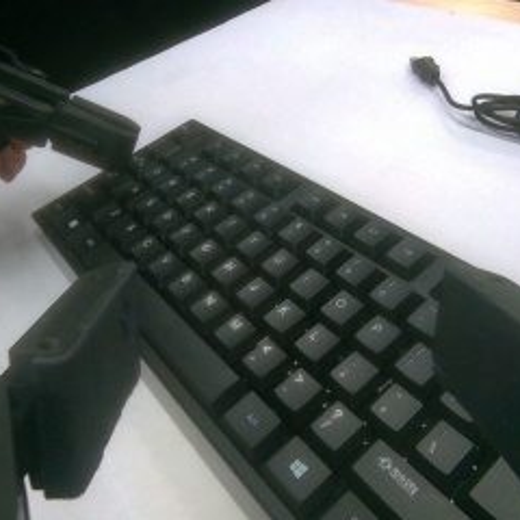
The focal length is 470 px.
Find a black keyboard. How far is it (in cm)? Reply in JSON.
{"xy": [291, 308], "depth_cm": 19.8}
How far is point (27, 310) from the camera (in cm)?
25.5
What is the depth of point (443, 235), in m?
0.242
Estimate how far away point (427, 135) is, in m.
0.305
